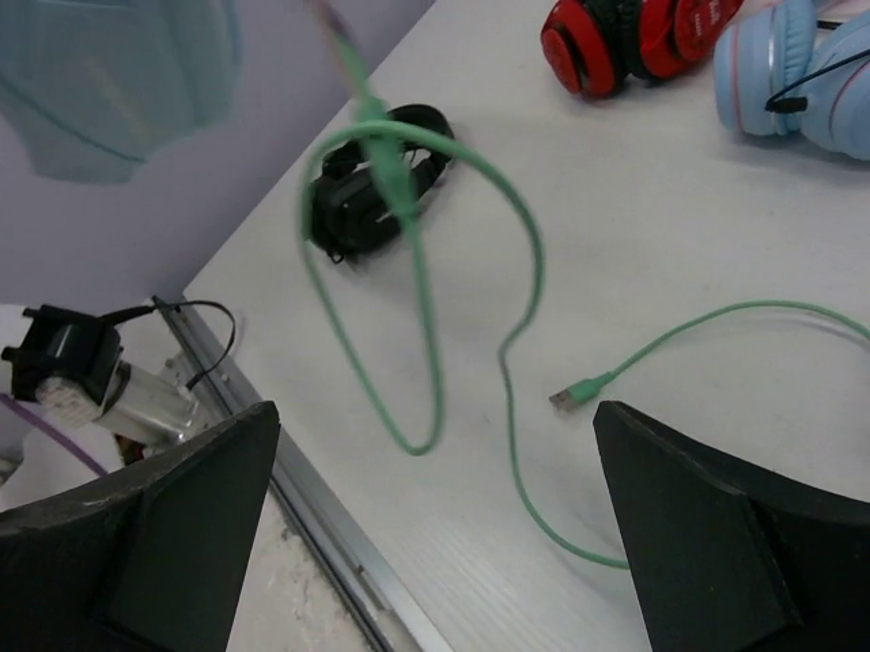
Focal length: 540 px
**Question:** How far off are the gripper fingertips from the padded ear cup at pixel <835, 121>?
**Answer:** around 299 millimeters

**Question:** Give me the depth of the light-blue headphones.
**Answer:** around 311 millimeters

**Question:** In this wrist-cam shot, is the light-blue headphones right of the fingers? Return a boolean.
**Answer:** true

